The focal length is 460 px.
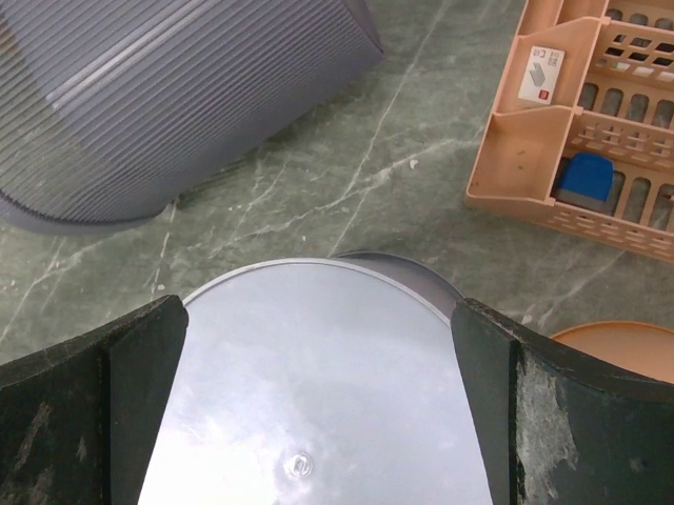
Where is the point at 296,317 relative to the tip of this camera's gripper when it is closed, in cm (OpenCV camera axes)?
(-1.3, 1.3, 6.8)

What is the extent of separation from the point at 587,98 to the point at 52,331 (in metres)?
0.655

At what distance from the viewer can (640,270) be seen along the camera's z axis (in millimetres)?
436

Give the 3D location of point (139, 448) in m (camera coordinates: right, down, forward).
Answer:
(-0.050, 0.050, 0.116)

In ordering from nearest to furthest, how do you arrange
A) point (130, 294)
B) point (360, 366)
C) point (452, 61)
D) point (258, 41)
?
point (360, 366), point (258, 41), point (452, 61), point (130, 294)

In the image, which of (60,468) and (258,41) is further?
(258,41)

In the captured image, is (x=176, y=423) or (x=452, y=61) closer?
(x=176, y=423)

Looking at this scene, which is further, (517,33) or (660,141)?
(517,33)

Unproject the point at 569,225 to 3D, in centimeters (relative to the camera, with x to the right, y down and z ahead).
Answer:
(21.5, -2.5, 42.3)

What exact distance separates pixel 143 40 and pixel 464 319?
0.290 meters

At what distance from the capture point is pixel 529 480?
0.299ft

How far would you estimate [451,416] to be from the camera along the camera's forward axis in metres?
0.200

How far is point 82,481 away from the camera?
90 mm

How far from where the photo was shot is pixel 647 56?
1.338 ft

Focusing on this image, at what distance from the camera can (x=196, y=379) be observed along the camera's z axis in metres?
0.223

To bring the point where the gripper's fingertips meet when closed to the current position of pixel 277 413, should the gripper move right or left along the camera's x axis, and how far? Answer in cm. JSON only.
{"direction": "left", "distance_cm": 2.2}

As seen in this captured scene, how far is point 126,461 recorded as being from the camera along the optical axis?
109mm

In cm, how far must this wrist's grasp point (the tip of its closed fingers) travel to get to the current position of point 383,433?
8.9

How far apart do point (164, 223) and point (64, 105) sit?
8.93 inches

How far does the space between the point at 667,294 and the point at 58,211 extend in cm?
54.8

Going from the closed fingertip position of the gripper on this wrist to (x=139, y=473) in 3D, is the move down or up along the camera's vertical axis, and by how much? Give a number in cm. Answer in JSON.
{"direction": "down", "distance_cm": 3.8}

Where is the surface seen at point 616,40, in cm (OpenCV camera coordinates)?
(24.7, -18.8, 40.0)

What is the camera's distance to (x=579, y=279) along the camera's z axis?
0.446 m

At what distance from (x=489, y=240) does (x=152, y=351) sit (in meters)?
0.400

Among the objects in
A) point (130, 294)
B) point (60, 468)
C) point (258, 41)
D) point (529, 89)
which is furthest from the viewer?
point (130, 294)

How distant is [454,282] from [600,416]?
1.340 ft

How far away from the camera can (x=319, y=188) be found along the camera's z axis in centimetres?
50.2
